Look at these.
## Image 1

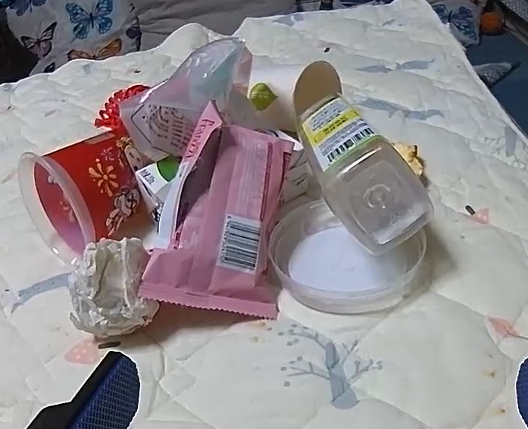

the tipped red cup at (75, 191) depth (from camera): 285 mm
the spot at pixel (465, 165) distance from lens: 343 mm
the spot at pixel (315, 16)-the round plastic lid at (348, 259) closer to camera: the round plastic lid at (348, 259)
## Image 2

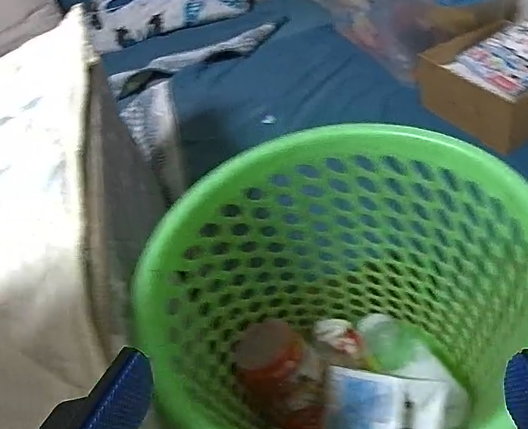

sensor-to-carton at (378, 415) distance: 297 mm
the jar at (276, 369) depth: 351 mm
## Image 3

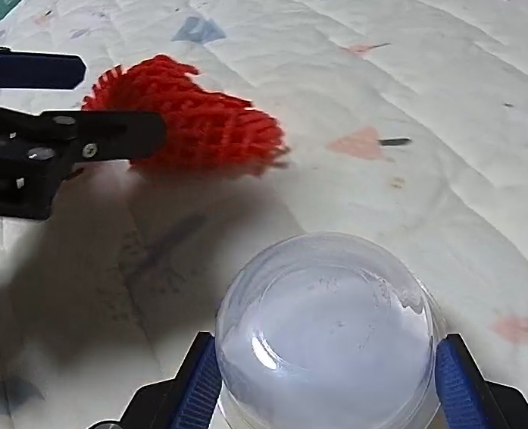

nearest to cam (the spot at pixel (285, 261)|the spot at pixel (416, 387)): the spot at pixel (416, 387)
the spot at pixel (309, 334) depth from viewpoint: 130 mm
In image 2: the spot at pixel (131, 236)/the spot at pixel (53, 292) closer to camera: the spot at pixel (53, 292)
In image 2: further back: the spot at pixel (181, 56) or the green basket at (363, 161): the spot at pixel (181, 56)
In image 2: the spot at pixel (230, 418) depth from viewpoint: 300 mm
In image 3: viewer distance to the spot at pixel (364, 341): 127 mm
